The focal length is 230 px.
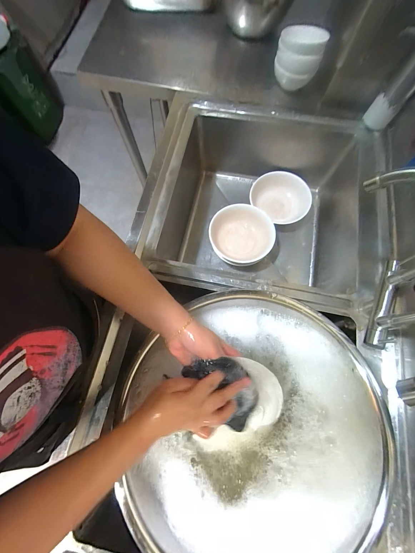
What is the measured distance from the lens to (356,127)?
23.52 inches

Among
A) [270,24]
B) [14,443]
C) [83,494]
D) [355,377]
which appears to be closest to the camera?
[14,443]

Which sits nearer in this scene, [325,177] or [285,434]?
[285,434]

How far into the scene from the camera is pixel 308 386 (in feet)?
1.359

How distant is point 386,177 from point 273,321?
0.290 metres

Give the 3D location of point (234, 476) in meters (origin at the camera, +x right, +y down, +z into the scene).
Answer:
(0.046, 0.339, 0.390)

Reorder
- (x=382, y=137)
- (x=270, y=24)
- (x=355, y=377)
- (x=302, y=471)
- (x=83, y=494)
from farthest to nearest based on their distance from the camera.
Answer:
(x=270, y=24) → (x=382, y=137) → (x=355, y=377) → (x=302, y=471) → (x=83, y=494)

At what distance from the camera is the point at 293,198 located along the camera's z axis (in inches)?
29.61

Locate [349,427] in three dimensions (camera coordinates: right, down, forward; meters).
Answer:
(0.225, 0.240, 0.364)

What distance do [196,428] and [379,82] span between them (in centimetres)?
86.8

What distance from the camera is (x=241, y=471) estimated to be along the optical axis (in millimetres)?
388

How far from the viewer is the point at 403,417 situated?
0.410 meters

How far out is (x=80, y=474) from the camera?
0.279 meters

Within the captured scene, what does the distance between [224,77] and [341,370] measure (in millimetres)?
833

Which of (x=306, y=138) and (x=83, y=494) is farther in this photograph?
(x=306, y=138)

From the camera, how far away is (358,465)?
13.44 inches

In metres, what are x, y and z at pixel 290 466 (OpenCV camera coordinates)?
(0.134, 0.308, 0.373)

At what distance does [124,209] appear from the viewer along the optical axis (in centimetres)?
161.0

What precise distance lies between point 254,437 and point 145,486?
0.191 meters

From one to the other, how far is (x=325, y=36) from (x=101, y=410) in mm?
1004

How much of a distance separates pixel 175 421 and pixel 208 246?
53.5 centimetres

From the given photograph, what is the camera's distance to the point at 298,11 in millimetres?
638

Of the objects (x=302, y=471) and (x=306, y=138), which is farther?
(x=306, y=138)
